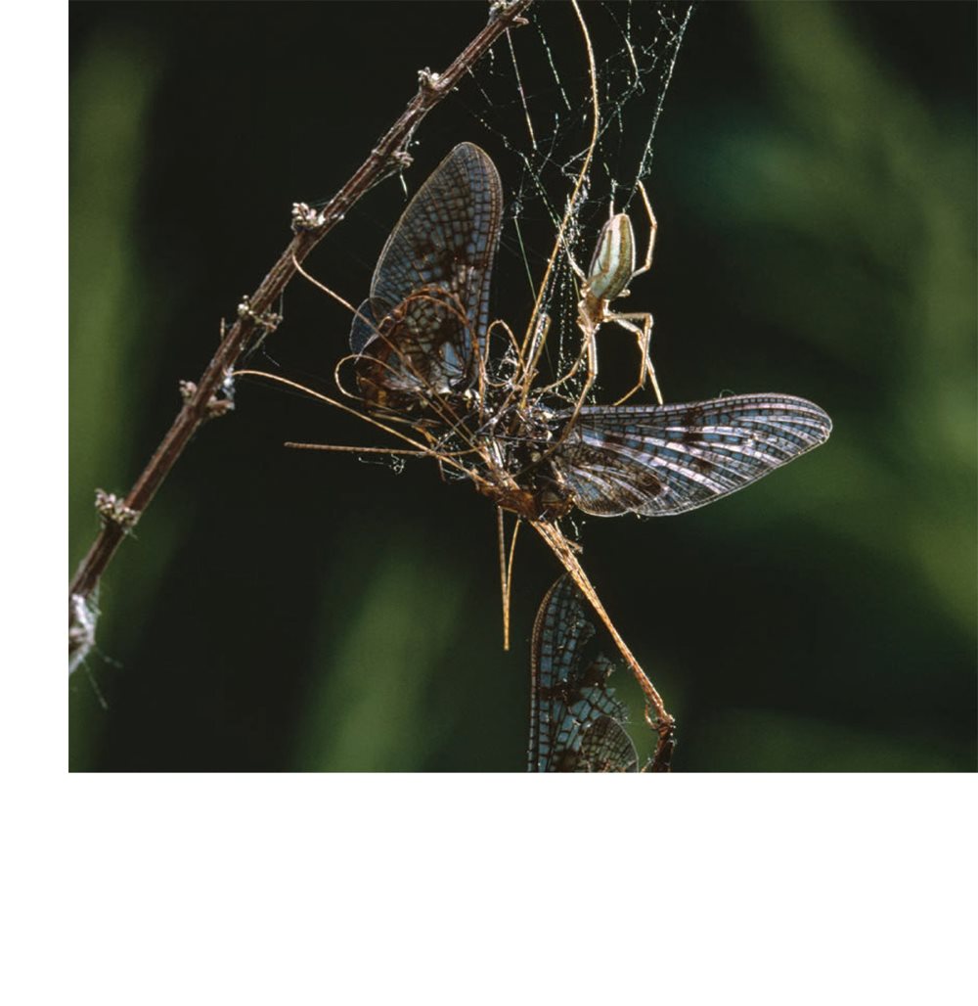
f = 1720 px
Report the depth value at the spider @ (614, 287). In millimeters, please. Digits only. 122
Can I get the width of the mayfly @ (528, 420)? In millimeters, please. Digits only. 28
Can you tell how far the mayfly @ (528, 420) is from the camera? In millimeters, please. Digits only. 117
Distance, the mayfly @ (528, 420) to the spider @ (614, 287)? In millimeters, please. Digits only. 12
